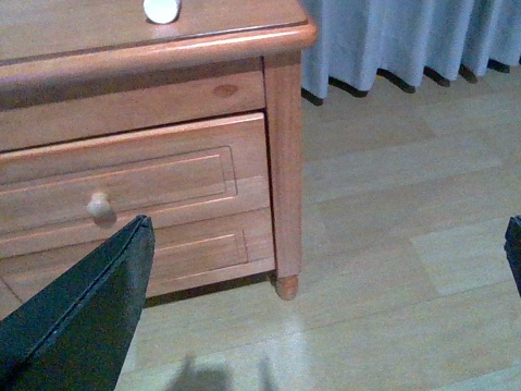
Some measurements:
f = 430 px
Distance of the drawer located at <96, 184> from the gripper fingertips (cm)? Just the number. 41.8
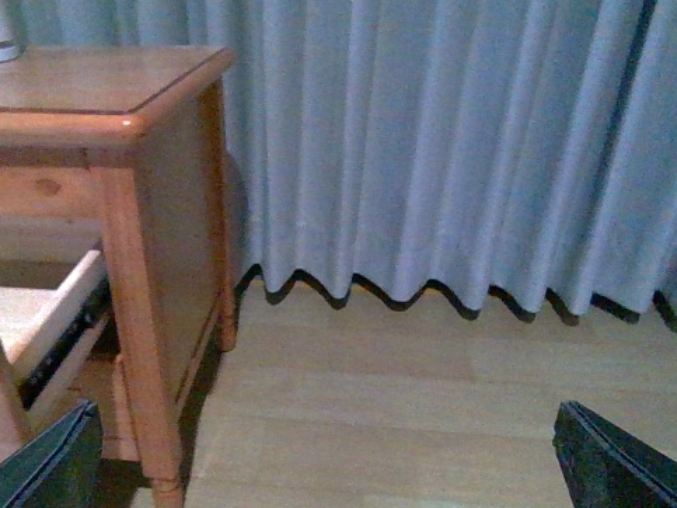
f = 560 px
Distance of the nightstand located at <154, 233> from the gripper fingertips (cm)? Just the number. 44.3
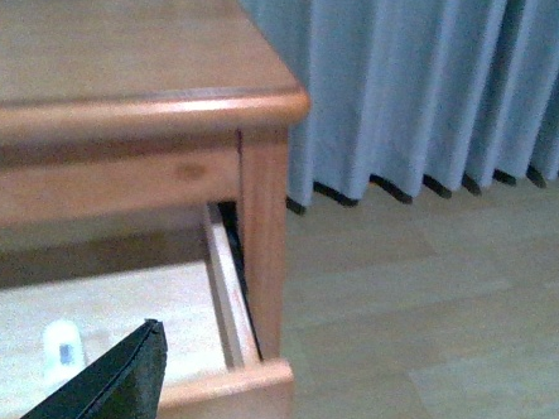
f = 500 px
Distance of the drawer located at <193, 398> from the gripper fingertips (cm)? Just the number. 20.2
